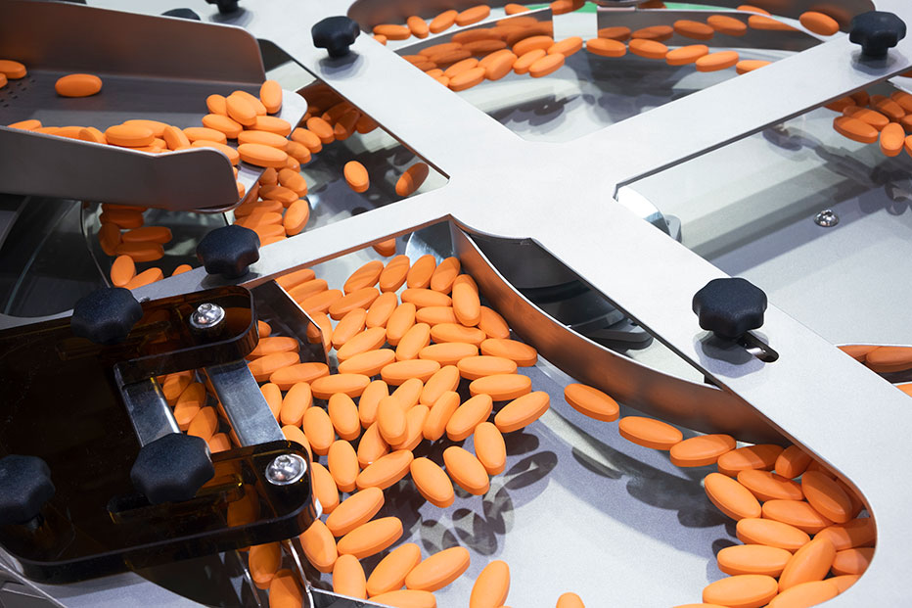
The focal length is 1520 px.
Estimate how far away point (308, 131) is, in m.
0.510
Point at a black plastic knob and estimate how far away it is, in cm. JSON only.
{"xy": [172, 468], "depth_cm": 35.5}
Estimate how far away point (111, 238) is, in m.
0.472
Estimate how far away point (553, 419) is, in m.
0.409
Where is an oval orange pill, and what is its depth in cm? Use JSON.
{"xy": [771, 534], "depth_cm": 36.2}
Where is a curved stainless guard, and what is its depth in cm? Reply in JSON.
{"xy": [612, 363], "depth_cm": 39.1}
